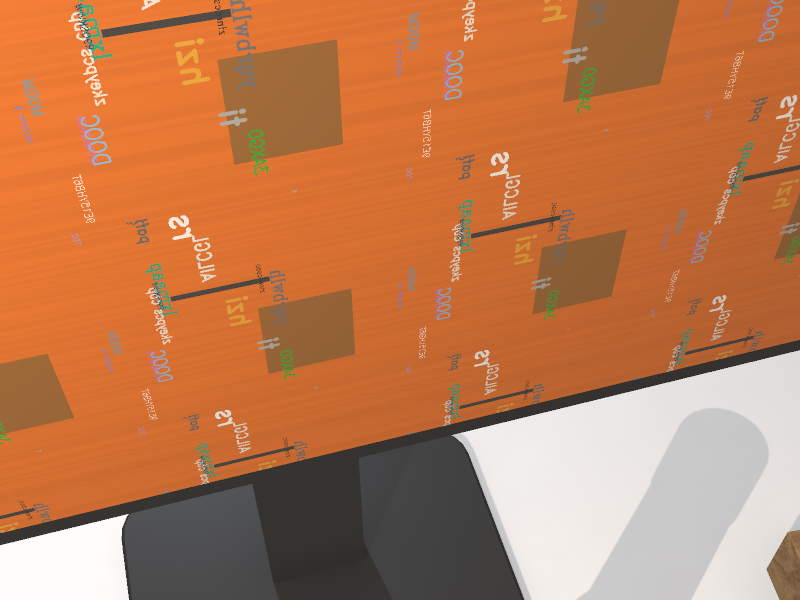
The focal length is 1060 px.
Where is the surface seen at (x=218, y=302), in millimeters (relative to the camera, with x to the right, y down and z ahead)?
(-70, 1, 409)

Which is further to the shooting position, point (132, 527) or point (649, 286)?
point (132, 527)

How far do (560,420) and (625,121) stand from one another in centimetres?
33.9

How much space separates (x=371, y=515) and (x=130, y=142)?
361mm

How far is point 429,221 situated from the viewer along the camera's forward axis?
1.338 feet

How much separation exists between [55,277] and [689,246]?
267 mm

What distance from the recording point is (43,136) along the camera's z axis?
330mm

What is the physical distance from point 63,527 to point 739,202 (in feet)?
1.12

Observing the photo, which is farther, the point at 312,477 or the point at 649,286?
the point at 312,477

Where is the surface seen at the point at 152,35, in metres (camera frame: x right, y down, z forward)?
(-0.074, -0.079, 0.314)

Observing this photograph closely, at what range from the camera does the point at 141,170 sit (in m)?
0.35

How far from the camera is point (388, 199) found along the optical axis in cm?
39.3

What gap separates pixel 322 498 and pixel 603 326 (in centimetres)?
17.7

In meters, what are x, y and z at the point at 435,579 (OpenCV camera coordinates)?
(0.021, 0.163, 0.618)

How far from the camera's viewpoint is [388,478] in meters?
0.66

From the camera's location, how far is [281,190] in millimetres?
375

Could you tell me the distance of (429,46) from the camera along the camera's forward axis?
34.6 centimetres

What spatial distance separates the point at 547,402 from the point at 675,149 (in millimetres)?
164

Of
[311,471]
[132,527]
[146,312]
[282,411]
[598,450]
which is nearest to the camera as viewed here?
[146,312]

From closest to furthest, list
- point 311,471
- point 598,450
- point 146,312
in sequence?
point 146,312, point 311,471, point 598,450

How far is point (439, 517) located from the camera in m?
0.64

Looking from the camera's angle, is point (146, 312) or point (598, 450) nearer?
point (146, 312)

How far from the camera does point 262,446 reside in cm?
49.0
